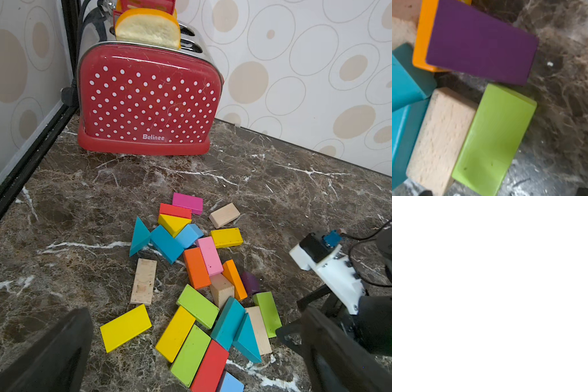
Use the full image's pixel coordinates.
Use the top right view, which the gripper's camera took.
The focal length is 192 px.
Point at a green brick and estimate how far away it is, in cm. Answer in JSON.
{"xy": [493, 140], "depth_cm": 11.2}
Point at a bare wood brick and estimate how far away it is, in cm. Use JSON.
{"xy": [440, 139], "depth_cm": 12.0}
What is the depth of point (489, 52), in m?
0.099
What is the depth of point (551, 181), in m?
0.121
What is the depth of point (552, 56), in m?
0.114
